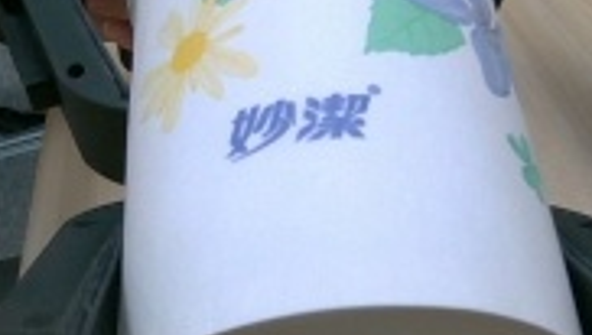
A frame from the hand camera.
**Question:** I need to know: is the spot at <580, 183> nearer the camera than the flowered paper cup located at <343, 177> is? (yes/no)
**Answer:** No.

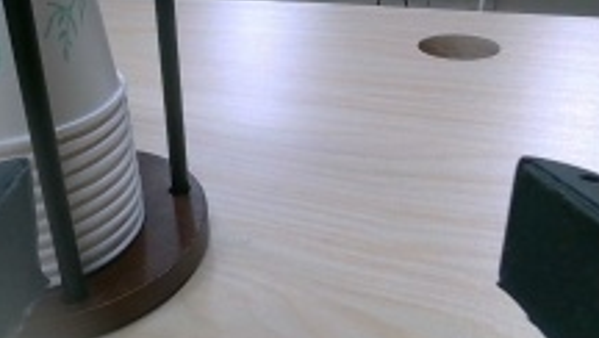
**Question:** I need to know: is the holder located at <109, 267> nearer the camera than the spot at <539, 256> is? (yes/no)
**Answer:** No.

